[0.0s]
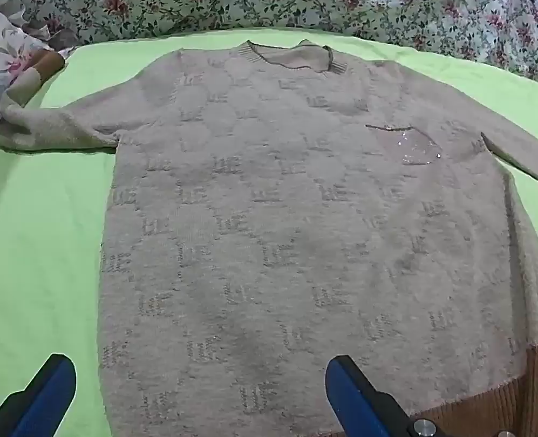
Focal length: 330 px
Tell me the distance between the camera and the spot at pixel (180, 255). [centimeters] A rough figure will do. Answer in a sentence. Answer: The depth is 25 centimeters.
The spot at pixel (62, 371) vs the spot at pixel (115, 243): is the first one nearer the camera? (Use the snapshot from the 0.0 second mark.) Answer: yes
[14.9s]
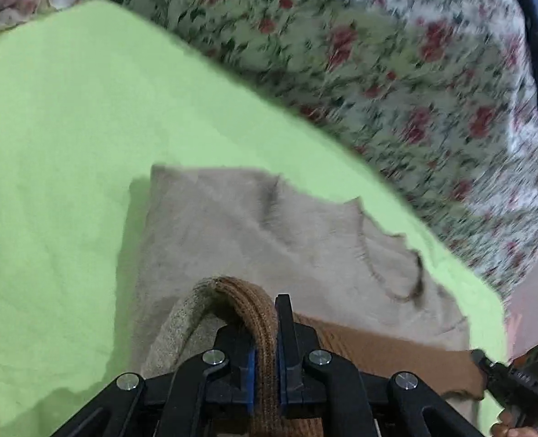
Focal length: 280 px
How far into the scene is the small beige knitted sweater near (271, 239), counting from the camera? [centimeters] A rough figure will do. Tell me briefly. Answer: Somewhere near 17 centimeters.
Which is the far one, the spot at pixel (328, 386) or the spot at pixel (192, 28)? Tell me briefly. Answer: the spot at pixel (192, 28)
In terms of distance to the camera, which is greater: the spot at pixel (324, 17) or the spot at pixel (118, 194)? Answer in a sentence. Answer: That's the spot at pixel (324, 17).
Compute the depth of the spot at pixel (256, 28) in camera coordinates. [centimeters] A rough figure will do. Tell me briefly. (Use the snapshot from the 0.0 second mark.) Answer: Somewhere near 58 centimeters.
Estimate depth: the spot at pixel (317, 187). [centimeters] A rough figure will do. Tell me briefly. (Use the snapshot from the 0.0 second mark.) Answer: Roughly 31 centimeters.
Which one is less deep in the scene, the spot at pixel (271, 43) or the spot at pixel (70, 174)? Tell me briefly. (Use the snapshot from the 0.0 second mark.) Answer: The spot at pixel (70, 174).
